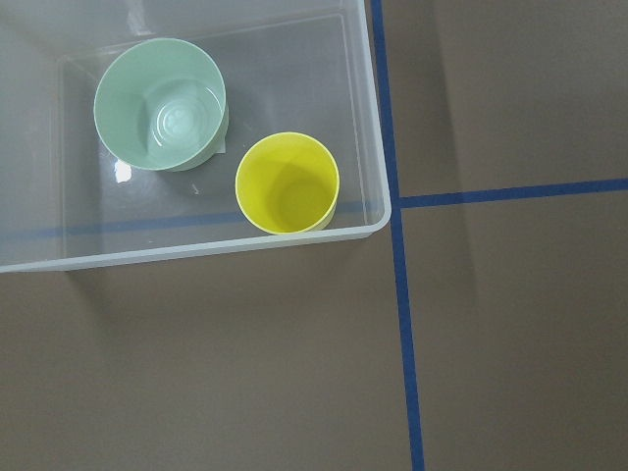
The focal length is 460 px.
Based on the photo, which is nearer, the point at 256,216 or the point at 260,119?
the point at 256,216

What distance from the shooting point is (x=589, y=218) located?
0.38 meters

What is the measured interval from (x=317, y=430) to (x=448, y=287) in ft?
0.54

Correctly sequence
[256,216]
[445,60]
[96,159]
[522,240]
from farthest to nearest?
[96,159], [445,60], [522,240], [256,216]

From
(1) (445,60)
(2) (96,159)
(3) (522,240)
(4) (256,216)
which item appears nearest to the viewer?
(4) (256,216)

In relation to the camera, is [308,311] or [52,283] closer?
[308,311]

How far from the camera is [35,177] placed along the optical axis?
16.54 inches

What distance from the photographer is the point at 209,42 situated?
1.461ft

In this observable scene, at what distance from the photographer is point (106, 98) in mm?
408

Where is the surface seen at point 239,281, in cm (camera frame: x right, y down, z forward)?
(-6.7, 3.9, 41.2)

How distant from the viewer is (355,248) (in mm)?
403

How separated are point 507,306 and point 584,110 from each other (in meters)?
0.18

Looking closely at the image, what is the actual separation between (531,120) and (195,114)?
0.30 metres

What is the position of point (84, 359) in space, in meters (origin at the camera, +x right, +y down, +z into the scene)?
(-0.212, 0.112, 0.421)

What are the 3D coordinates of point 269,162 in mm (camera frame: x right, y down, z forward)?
(-37, -62, 370)

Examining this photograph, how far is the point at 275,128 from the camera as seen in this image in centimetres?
42.7

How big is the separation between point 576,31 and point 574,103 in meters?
0.07

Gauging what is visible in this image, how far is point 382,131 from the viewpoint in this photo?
1.356 feet

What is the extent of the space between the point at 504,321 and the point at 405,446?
133 millimetres

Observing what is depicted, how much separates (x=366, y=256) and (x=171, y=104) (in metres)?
0.24

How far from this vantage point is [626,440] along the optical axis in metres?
0.36

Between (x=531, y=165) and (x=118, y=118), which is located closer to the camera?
(x=531, y=165)

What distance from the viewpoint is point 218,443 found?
1.303 feet
